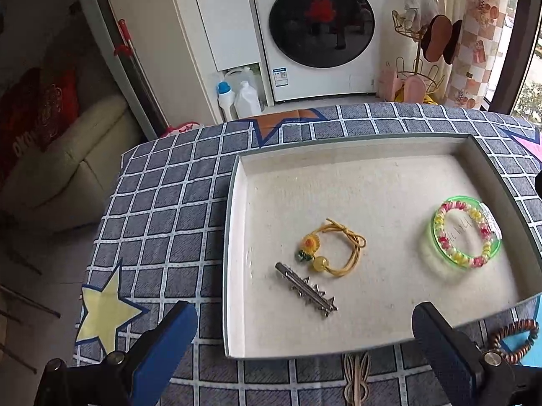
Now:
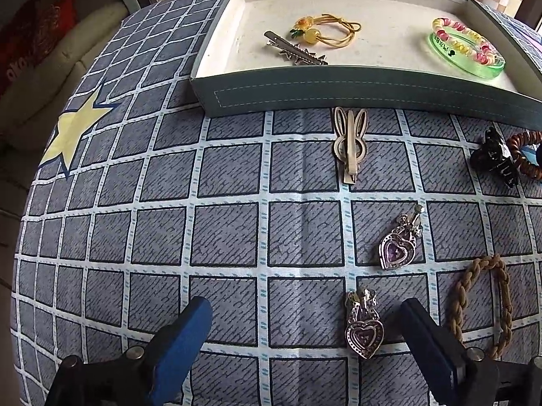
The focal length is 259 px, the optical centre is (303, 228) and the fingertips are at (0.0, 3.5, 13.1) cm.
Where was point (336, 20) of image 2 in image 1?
[342, 230]
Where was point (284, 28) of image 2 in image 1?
[290, 238]
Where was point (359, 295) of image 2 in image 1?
out of view
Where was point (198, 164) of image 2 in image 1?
[243, 403]
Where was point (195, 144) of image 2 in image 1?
[236, 384]
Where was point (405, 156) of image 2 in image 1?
[397, 389]
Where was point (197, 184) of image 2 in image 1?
out of view
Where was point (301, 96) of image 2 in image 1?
[317, 355]
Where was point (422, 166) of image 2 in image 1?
[410, 394]
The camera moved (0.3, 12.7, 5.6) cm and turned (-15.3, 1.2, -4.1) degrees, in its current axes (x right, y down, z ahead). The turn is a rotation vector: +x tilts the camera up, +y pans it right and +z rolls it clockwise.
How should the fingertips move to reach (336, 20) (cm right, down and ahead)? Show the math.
In image 1: (342, 230)
Lens distortion: too large to triangulate
Depth by eye ≈ 17.6 cm
Right of the camera ≈ 3.0 cm
Down from the camera ≈ -18.8 cm
From the fingertips = (right, down, depth) - fingertips = (3.0, -18.8, 17.6) - (0.0, 3.5, 13.1) = (3.0, -22.3, 4.5) cm
Between the fingers? no
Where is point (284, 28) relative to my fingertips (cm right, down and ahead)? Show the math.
In image 1: (290, 238)
Lens distortion: too large to triangulate
Depth by eye ≈ 18.5 cm
Right of the camera ≈ -1.8 cm
Down from the camera ≈ -18.5 cm
From the fingertips = (right, down, depth) - fingertips = (-1.8, -18.5, 18.5) - (0.0, 3.5, 13.1) = (-1.8, -22.0, 5.4) cm
Between the fingers? no
